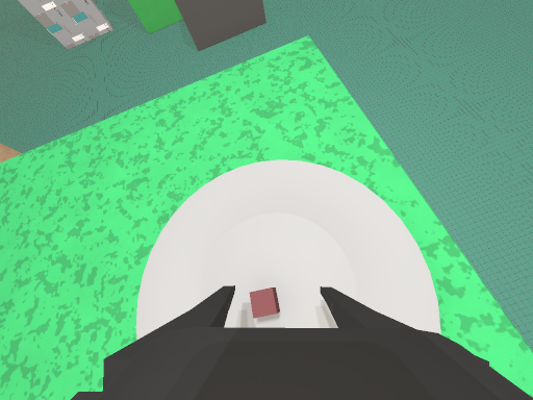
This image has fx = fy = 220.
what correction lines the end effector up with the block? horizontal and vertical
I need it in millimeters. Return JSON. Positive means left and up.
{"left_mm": 8, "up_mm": -20}
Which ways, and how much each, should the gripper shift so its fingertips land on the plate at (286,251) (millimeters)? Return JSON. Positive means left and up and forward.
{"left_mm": -12, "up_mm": 13, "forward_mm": 53}
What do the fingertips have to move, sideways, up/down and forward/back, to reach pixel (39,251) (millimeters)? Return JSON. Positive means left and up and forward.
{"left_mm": 273, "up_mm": 0, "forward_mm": 113}
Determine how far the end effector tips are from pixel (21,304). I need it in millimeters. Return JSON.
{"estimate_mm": 290}
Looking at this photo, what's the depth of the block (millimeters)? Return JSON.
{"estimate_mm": 173}
